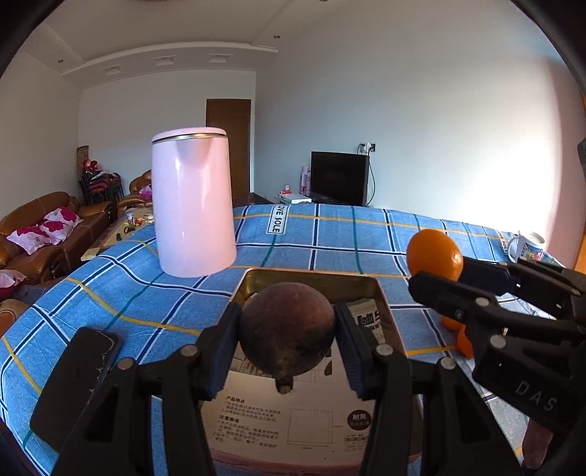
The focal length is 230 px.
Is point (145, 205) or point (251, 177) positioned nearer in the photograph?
point (145, 205)

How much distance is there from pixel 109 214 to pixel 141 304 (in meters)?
3.231

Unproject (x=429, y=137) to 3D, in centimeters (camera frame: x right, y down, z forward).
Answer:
(95.3, -75.5, 113.1)

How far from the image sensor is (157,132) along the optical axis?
3.113 meters

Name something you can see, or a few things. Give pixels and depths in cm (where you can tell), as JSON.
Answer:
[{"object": "mug", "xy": [527, 247]}, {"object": "black phone", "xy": [79, 374]}, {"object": "pink kettle", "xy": [192, 201], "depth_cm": 28.3}, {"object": "blue checked tablecloth", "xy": [330, 234], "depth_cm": 43.1}, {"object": "rectangular metal tin", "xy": [381, 293], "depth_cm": 21.3}, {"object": "dark brown round fruit", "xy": [288, 330], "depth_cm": 9.1}]

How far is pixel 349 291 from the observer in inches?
9.93

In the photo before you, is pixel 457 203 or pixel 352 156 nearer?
pixel 457 203

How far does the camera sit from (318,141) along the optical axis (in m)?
2.259

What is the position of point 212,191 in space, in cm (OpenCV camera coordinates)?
(-10.5, -8.3, 29.7)

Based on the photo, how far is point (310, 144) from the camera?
2.420 m

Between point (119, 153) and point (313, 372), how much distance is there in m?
4.444

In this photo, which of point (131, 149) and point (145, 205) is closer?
point (145, 205)

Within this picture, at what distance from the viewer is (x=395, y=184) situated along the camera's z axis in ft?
4.931

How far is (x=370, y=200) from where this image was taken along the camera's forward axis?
1764 mm

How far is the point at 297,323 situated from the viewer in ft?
0.303

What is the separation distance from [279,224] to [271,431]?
376 mm

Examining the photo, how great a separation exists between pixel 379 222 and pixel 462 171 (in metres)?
1.113

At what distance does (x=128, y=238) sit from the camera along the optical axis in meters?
0.370
